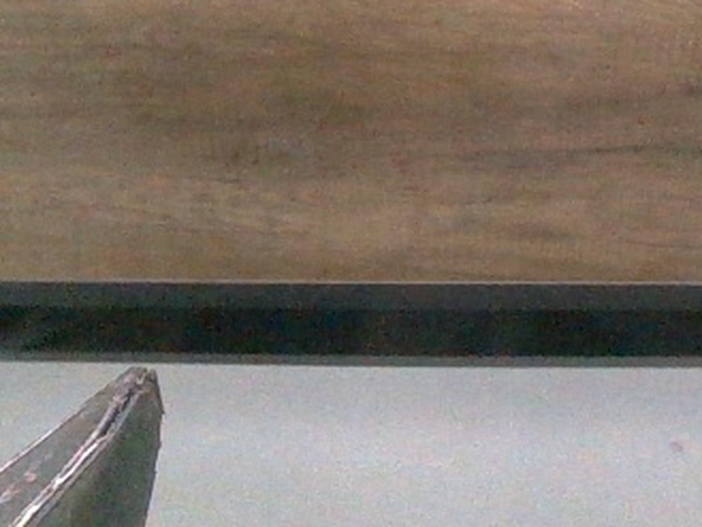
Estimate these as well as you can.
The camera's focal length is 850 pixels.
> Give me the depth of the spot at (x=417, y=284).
0.83 metres
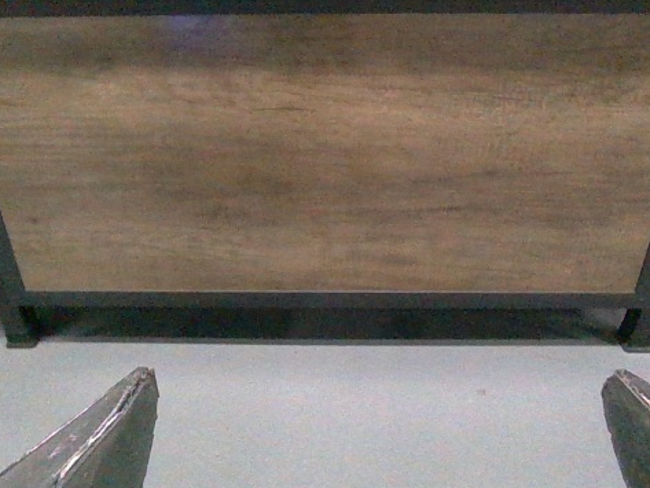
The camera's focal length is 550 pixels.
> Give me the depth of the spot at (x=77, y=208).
0.77 metres
